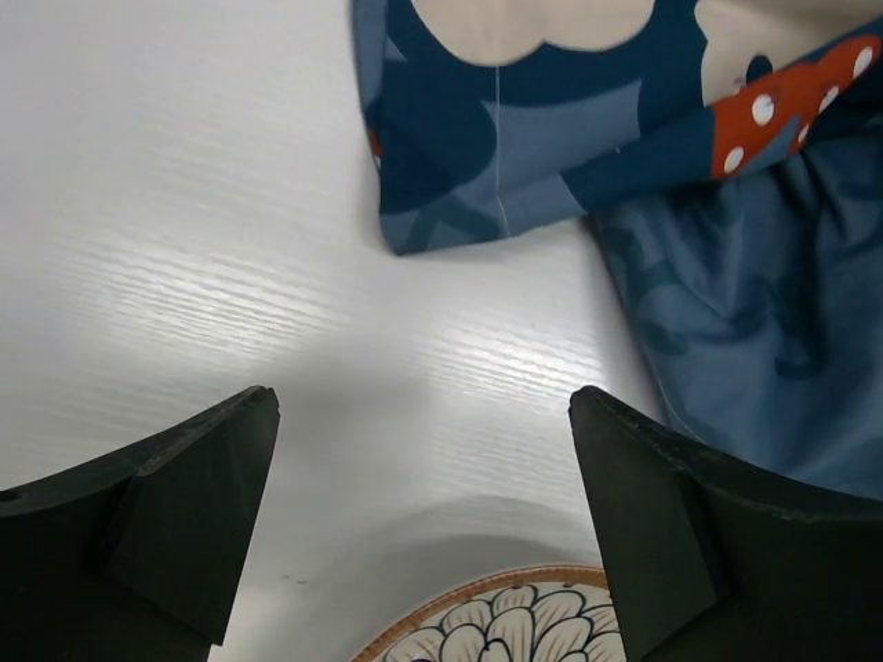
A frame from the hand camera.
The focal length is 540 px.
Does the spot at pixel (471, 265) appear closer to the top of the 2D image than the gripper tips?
Yes
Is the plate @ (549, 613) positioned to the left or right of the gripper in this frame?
Right
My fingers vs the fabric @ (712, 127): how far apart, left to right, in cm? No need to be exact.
11 centimeters right
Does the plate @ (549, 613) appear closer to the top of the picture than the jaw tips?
No
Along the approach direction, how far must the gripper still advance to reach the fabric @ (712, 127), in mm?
114 millimeters
